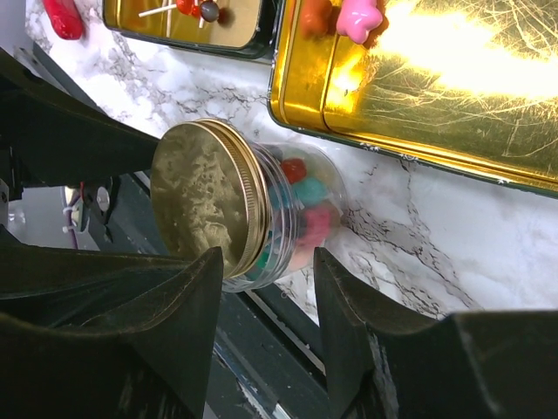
Note to self: check how much farther the spot at (x=3, y=155) is from the camera than the spot at (x=544, y=182). Answer: approx. 0.027m
How far away from the viewer does the spot at (x=44, y=108) sit? Answer: approx. 0.155m
Measure the straight-line distance from the spot at (x=277, y=51) to the spot at (x=44, y=108). Answer: approx. 0.110m
So which is further, the spot at (x=69, y=271) or the spot at (x=277, y=51)? Answer: the spot at (x=277, y=51)
Camera-wise, the spot at (x=541, y=182) or the spot at (x=98, y=204), which is closer? Answer: the spot at (x=541, y=182)
Length of the straight line joining the spot at (x=3, y=155) and the spot at (x=541, y=182)? Answer: approx. 0.247m
Between the spot at (x=98, y=204) and the spot at (x=544, y=182), what's the distance? Answer: approx. 0.434m
